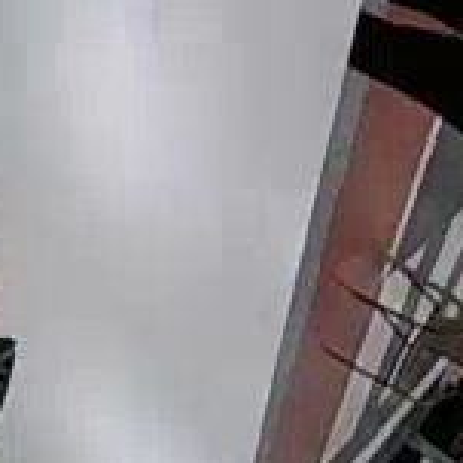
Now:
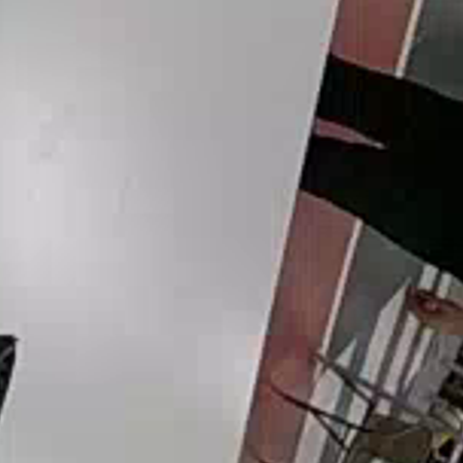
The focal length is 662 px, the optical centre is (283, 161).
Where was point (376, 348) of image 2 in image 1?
[447, 253]
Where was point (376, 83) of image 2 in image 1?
out of view
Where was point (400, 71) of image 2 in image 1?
out of view
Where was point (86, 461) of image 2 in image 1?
[126, 291]
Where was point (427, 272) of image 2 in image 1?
out of view
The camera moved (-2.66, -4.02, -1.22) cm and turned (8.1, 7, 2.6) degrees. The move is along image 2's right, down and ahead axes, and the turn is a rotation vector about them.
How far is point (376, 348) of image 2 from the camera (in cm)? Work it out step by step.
In image 1: (447, 253)
Lens distortion: small
Without the rotation = (447, 253) rotated by (-8.1, -7, -2.6) degrees = (373, 342)
Disparity in y = 342 - 348 = -6 px, too small to triangulate
Estimated depth: about 480.1 cm
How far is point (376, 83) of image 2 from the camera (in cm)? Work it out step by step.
In image 1: out of view, so can't triangulate
Estimated depth: about 136.1 cm
